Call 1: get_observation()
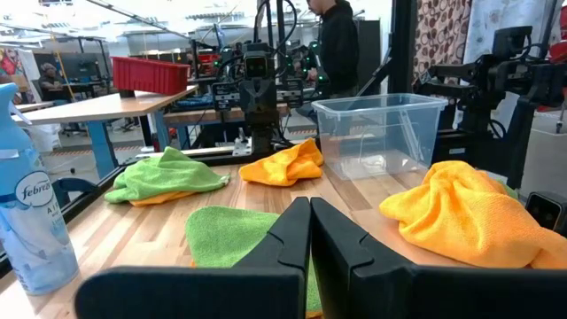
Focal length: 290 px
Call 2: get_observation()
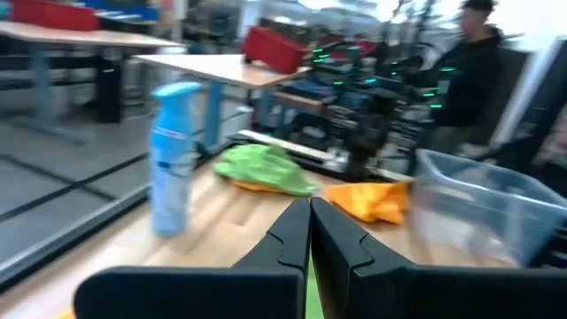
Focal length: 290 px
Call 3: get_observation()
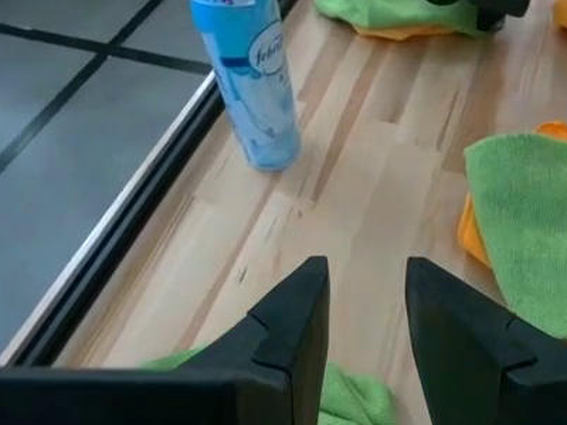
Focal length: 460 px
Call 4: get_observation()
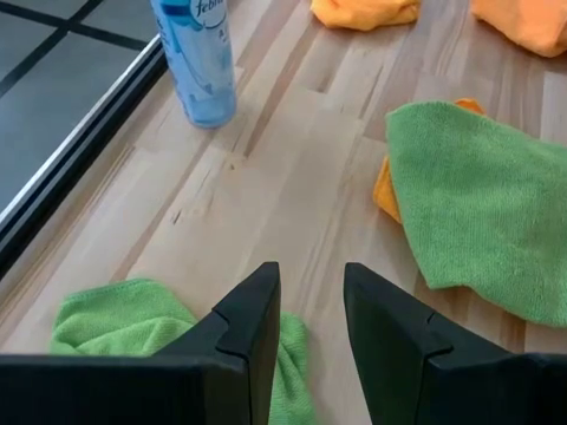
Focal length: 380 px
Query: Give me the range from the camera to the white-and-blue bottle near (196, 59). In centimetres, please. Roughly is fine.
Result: 32 centimetres
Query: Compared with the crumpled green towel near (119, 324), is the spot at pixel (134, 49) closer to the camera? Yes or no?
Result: no
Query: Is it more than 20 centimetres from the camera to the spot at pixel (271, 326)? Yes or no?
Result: no
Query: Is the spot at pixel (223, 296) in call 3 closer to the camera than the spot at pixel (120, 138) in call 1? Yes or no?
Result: yes
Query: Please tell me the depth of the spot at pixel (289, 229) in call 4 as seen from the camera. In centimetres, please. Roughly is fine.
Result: 34 centimetres
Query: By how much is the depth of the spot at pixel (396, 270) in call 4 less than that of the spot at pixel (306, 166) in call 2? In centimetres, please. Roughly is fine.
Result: 50 centimetres
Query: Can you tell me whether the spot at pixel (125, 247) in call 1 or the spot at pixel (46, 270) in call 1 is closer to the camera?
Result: the spot at pixel (46, 270) in call 1
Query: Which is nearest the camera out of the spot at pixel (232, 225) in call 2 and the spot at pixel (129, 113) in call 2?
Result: the spot at pixel (232, 225) in call 2
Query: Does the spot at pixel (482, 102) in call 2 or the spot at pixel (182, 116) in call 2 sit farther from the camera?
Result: the spot at pixel (482, 102) in call 2
